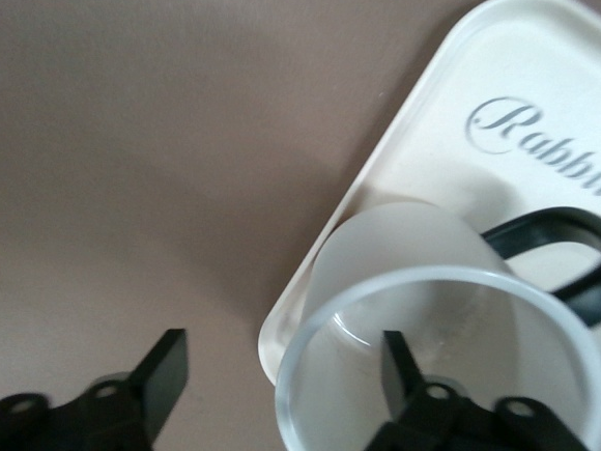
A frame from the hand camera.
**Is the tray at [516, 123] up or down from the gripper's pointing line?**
Shift up.

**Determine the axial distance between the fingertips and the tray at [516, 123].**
Approximately 0.8 in.

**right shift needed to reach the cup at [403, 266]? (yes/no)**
Yes.

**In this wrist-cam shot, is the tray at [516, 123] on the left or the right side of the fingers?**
Going by the photo, right.

